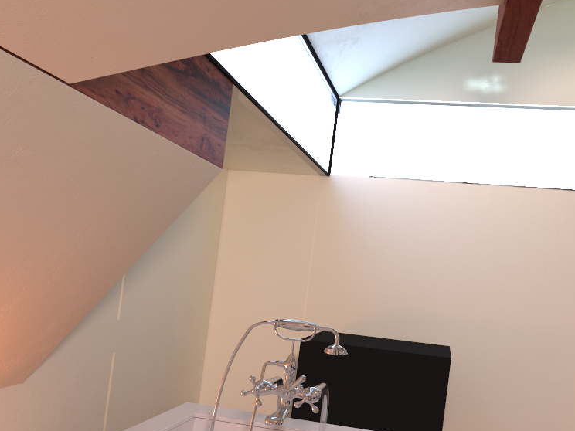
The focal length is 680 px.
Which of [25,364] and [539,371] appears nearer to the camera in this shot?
[25,364]

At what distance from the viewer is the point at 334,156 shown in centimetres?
527

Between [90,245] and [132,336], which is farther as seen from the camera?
[132,336]

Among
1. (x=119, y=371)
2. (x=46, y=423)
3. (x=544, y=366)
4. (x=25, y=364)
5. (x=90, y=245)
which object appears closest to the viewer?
(x=90, y=245)

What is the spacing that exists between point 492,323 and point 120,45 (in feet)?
12.8

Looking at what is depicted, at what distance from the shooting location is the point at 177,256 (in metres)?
4.55

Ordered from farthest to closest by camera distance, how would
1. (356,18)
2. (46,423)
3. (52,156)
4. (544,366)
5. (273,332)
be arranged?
(273,332), (544,366), (46,423), (356,18), (52,156)

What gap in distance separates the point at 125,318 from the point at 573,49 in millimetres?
3610

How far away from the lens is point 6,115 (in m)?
1.59

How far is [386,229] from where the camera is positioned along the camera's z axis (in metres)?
5.09

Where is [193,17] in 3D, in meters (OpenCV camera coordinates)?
(-0.22, -0.46, 1.64)

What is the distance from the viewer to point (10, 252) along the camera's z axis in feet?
6.70

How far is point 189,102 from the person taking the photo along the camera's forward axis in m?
2.45

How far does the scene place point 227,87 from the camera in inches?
111

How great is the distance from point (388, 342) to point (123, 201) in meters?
2.52

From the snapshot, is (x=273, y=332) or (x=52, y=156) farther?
(x=273, y=332)

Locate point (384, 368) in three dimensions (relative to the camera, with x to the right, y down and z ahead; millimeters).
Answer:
(559, 879, 3898)

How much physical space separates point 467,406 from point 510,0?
342 centimetres

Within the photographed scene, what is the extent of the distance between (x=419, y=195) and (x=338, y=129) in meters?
0.81

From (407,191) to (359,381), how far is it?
5.57 ft

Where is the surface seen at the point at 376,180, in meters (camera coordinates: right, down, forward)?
(0.66, -0.26, 5.15)

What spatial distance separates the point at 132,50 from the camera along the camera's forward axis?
1.66 meters

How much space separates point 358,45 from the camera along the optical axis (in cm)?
455
